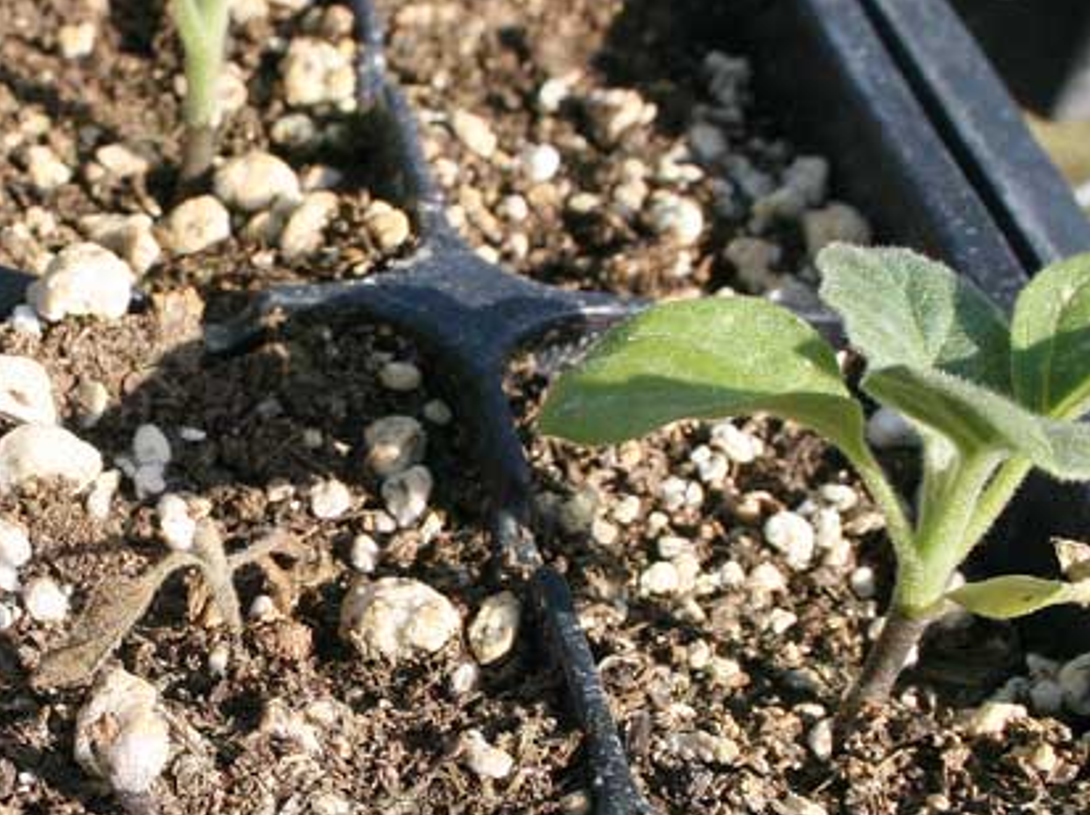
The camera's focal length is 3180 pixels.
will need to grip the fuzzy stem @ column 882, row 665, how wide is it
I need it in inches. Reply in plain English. Somewhere near 0.1 inches.
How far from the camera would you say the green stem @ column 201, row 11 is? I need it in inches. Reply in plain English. It's about 11.4 inches away.
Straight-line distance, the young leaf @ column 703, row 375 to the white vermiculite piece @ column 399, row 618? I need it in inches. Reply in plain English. Just about 1.4 inches.
